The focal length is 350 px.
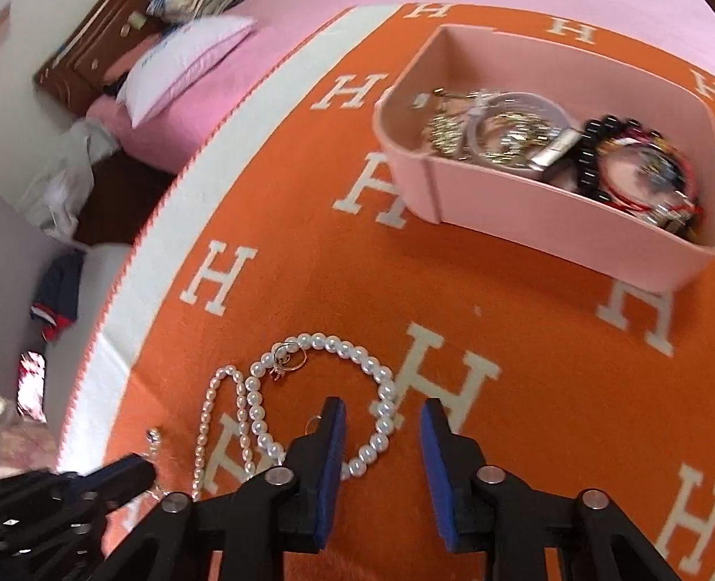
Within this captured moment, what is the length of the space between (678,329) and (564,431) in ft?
0.260

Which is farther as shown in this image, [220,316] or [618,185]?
[220,316]

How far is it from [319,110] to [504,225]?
0.176 metres

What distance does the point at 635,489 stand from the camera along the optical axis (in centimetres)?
9.4

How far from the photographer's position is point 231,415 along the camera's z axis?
0.168 metres

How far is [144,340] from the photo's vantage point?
0.212 metres

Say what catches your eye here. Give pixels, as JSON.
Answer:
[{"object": "bracelet", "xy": [382, 389]}]

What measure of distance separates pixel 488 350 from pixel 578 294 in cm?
5.1

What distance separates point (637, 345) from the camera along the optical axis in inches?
4.65

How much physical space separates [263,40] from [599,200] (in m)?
0.850

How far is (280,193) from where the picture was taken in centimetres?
21.8

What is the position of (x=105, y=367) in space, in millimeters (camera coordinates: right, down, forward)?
(-202, 55, 220)

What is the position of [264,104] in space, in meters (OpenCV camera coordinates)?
(-0.085, -0.170, 0.276)

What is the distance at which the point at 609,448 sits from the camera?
0.349 feet

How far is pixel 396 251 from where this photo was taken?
0.569 ft

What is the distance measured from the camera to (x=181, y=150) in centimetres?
75.5

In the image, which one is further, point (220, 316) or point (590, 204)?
point (220, 316)

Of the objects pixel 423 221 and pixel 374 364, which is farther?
pixel 423 221
